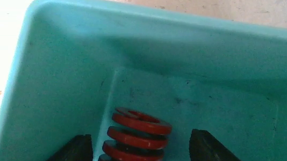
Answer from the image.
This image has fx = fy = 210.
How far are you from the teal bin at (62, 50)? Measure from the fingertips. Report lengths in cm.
5.3 cm
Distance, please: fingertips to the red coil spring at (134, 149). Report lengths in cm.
0.6 cm
